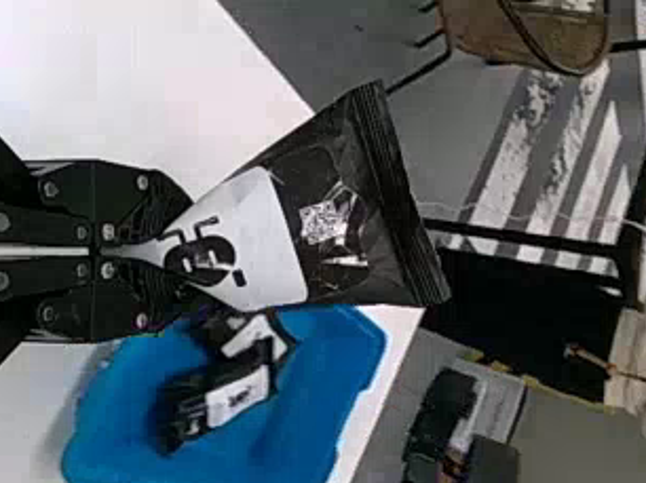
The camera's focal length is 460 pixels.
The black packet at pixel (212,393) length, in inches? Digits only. 5.0
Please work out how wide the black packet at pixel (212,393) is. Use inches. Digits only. 2.3
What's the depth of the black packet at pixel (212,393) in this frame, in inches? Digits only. 16.9
